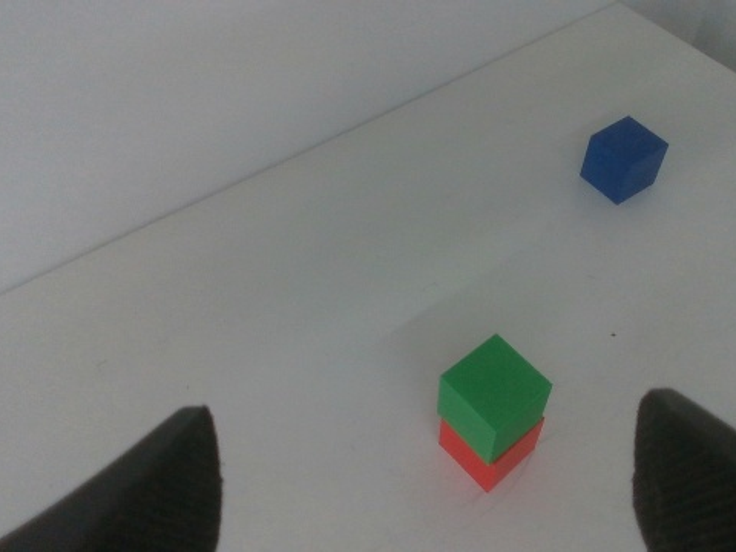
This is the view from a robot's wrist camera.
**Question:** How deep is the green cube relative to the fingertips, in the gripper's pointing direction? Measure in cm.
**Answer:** 25.1 centimeters.

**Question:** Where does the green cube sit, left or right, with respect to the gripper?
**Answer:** Right.

